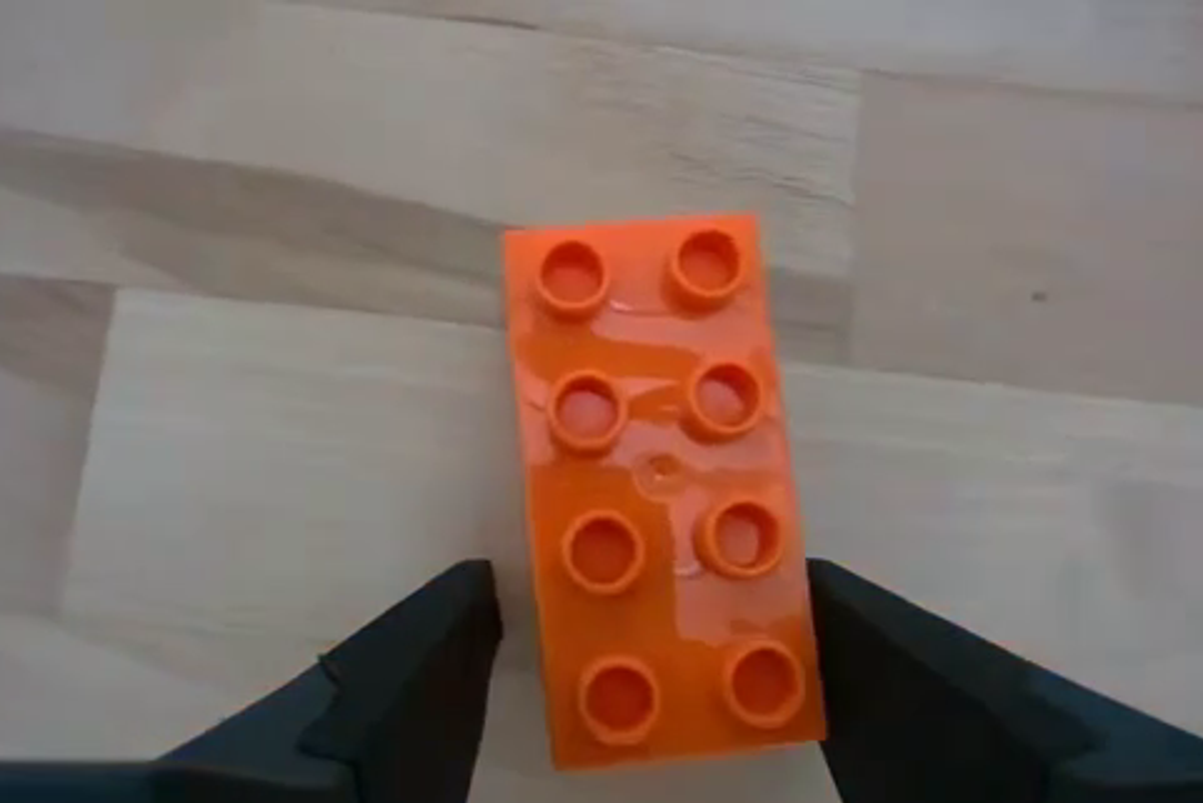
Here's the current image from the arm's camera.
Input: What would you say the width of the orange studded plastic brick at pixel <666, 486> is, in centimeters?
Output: About 3.1 centimetres across.
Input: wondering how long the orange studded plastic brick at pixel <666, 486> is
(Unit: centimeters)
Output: I'd guess 6.2 centimetres.
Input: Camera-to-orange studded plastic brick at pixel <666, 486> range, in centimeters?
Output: Depth: 9.4 centimetres.
